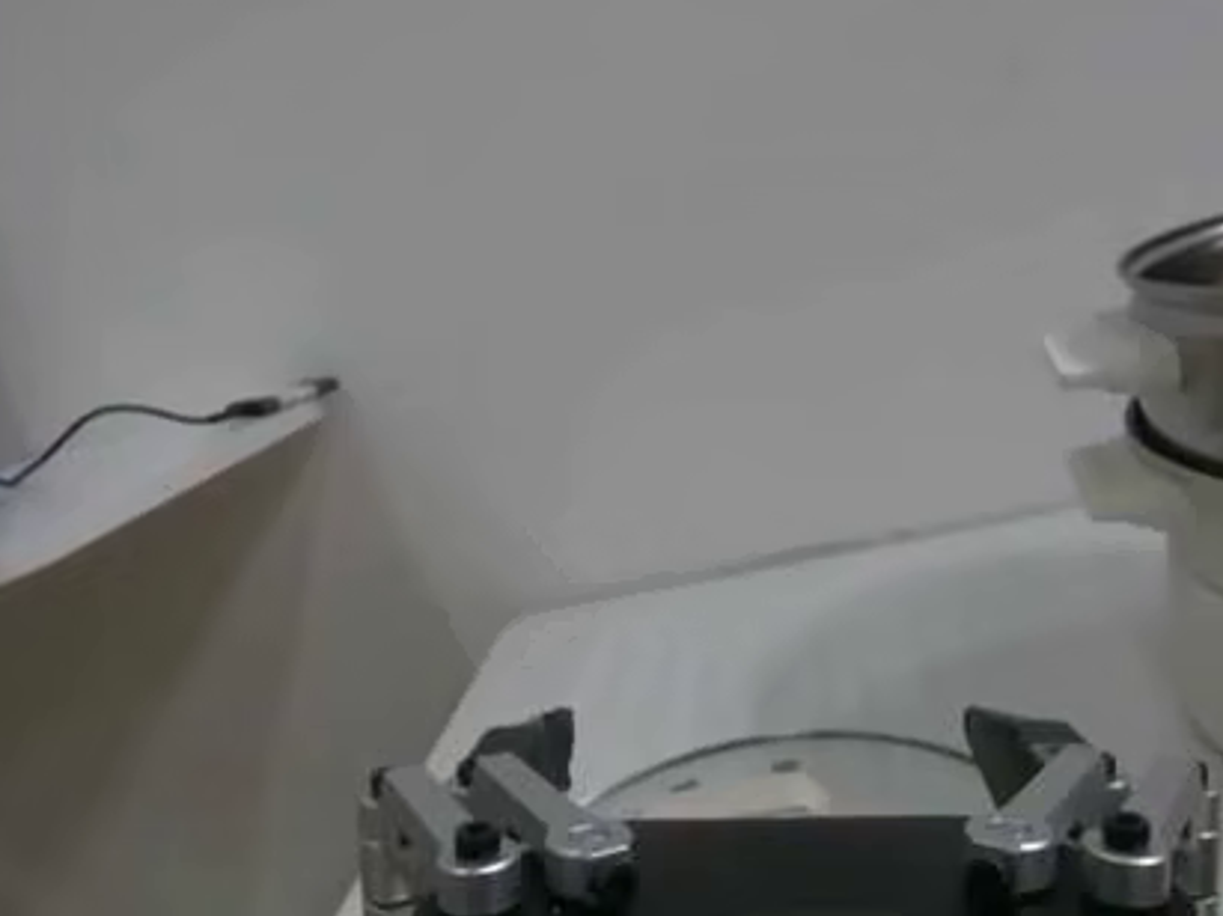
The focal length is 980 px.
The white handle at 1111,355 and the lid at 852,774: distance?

Roughly 234 millimetres

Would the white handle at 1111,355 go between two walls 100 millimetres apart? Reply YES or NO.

YES

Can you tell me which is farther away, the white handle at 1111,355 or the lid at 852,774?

The lid

